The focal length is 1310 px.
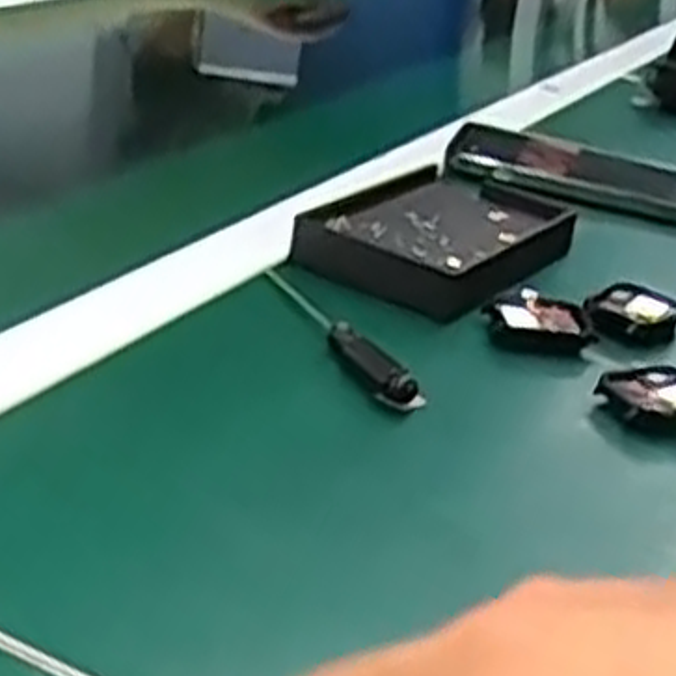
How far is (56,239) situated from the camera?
2.046m

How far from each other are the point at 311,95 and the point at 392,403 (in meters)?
1.172

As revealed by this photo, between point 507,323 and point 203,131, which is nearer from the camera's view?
point 507,323

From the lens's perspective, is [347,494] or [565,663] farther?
[347,494]

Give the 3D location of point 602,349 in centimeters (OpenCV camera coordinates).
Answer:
(11.8, 0.5, 58.2)

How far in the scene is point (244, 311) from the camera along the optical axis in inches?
22.84

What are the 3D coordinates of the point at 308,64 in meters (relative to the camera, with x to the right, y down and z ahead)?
(-0.036, -0.328, 1.568)

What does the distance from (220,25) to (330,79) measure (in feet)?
0.502

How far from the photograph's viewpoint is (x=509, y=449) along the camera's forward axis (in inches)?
19.58

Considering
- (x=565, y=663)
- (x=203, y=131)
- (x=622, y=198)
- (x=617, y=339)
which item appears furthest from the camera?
(x=203, y=131)

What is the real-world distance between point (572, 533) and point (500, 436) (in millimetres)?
59

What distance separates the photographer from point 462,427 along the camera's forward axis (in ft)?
1.651

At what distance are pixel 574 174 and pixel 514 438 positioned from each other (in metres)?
0.326

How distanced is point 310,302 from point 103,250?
1.515m

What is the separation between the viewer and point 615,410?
0.527 meters

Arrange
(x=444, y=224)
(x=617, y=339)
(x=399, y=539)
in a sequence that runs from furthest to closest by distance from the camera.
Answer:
1. (x=444, y=224)
2. (x=617, y=339)
3. (x=399, y=539)

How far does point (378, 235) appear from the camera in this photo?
63.5 centimetres

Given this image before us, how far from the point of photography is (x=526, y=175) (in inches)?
30.50

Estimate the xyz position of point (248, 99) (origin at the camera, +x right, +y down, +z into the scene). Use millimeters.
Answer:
(-112, -300, 1645)

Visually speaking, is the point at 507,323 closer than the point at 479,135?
Yes

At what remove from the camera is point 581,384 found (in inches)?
21.74

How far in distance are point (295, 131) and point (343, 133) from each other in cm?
6.8

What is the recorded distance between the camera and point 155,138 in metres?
1.862
